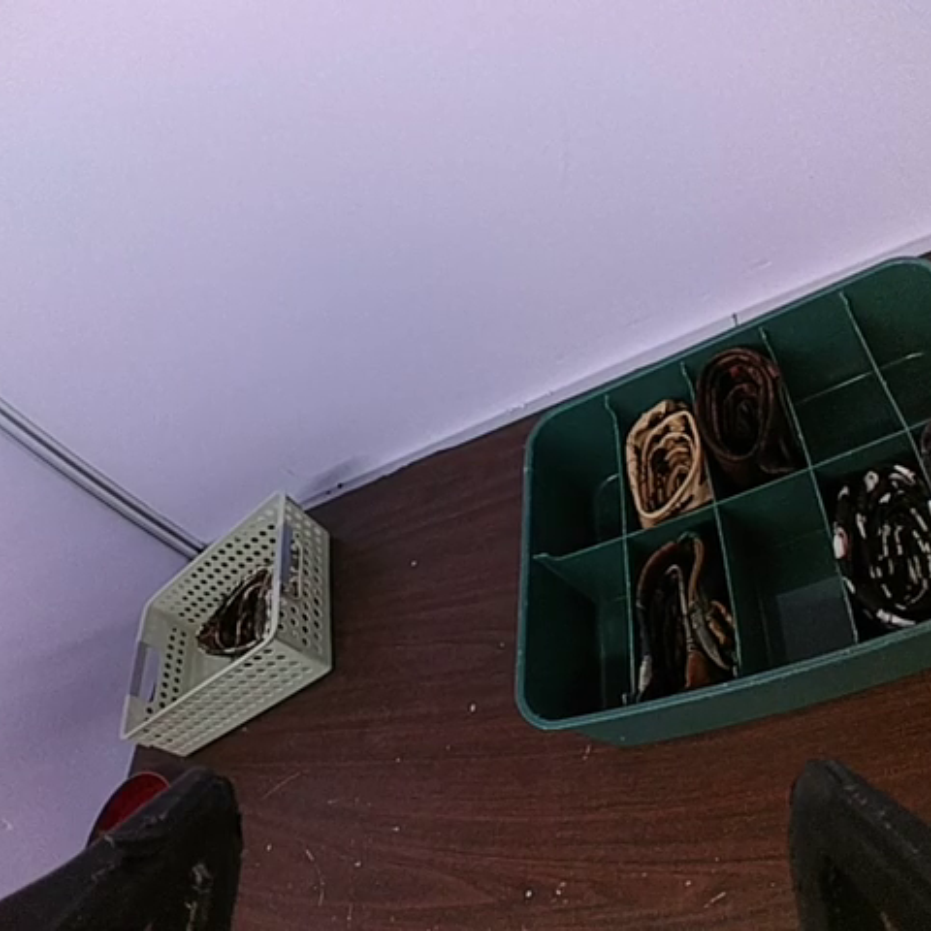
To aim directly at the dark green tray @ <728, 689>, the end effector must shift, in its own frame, down.
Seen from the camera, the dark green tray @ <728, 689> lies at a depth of 0.279 meters.
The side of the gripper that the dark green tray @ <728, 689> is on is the right.
